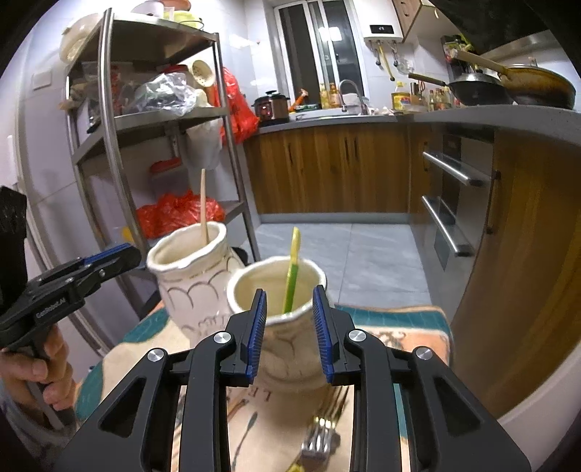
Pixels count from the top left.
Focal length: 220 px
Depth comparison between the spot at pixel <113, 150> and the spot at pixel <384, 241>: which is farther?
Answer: spot at pixel <384, 241>
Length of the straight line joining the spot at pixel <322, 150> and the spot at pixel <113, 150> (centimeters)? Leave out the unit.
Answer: 130.0
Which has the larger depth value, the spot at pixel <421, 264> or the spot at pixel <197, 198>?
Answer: spot at pixel <421, 264>
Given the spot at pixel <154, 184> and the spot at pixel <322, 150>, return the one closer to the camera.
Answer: spot at pixel <154, 184>
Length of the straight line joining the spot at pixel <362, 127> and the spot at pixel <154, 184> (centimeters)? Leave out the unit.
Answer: 124.9
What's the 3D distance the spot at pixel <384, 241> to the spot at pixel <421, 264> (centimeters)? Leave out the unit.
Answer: 32.2
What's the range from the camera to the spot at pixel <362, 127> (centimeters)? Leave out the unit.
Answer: 127.6
